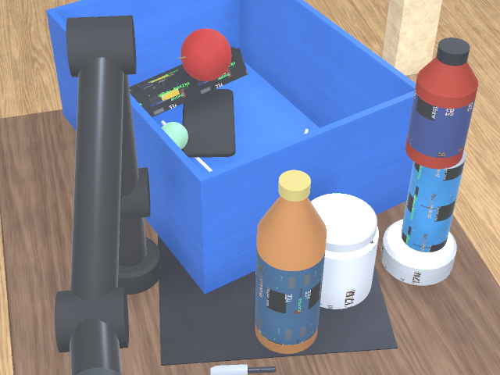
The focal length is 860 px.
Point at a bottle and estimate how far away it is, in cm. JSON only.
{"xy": [289, 268], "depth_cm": 83.5}
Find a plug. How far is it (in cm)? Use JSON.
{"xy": [240, 369], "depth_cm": 89.4}
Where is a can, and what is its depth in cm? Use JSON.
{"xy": [416, 261], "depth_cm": 98.1}
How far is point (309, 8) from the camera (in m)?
1.13
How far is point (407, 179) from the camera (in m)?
1.08
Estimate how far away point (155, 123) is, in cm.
94.4
